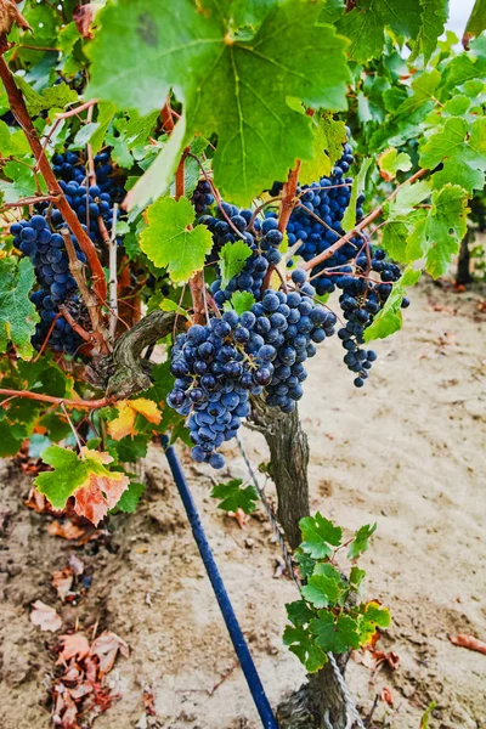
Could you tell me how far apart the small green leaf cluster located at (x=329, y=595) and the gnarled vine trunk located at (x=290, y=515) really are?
about 6.2 inches
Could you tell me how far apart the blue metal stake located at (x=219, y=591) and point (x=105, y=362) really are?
about 17.0 inches
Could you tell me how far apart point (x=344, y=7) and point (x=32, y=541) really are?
about 43.6 inches
